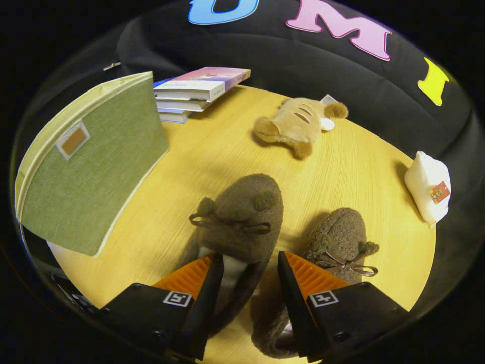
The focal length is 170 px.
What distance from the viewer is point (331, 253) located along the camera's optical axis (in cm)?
12.3

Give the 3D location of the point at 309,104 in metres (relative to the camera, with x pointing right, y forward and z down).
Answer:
(0.142, 0.305, -0.197)

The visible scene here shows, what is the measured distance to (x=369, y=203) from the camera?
226 mm

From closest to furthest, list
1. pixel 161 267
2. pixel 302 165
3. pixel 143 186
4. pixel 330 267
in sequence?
1. pixel 330 267
2. pixel 161 267
3. pixel 143 186
4. pixel 302 165

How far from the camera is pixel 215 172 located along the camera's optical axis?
0.252 metres

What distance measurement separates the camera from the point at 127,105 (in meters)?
0.149

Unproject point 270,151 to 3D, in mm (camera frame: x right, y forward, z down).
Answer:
(49, 285, -61)

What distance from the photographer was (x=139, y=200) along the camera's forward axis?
21.4cm

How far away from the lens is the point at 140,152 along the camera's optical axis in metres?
0.212

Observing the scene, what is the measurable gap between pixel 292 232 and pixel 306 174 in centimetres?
11.6

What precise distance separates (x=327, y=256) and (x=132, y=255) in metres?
0.231

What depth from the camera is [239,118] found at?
350mm

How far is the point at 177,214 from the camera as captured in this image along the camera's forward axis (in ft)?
0.671

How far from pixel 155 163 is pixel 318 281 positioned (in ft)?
0.934

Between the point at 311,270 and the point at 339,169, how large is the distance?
9.37 inches

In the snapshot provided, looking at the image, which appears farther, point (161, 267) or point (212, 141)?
point (212, 141)

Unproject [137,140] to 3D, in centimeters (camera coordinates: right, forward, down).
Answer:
(-15.1, 19.6, -6.9)

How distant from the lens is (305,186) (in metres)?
0.243

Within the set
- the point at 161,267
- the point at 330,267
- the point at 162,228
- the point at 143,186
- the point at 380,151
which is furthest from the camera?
the point at 380,151

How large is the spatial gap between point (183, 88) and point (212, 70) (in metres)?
0.199

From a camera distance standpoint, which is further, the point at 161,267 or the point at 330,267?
the point at 161,267

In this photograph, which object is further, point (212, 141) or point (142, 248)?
point (212, 141)

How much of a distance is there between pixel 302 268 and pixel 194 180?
196 millimetres
